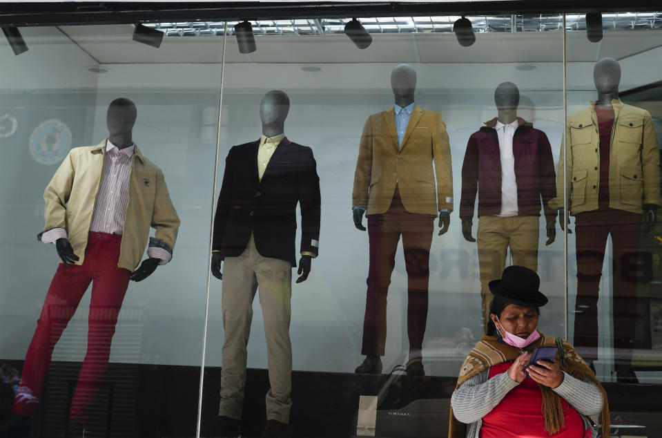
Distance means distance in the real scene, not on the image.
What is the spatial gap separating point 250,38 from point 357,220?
135 cm

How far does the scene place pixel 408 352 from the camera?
3.48m

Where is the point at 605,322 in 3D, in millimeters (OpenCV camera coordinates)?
(1531, 575, 3363)

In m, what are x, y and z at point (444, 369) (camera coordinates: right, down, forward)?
(0.64, 0.86, 3.44)

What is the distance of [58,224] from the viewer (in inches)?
151

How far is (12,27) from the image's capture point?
3.99 metres

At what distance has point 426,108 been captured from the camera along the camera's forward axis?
12.1 ft

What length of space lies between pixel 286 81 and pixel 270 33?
12.5 inches

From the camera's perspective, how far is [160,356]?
3648mm

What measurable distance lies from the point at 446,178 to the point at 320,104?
3.00ft

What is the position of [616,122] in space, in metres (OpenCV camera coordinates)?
(1.65, -0.56, 3.49)

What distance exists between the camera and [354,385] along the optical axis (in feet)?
11.4

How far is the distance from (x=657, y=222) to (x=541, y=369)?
1861 mm

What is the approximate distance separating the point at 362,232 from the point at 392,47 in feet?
3.83

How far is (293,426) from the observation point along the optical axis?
11.4 feet

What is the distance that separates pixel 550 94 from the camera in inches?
140

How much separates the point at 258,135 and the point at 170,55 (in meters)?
0.81

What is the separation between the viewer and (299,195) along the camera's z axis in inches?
146
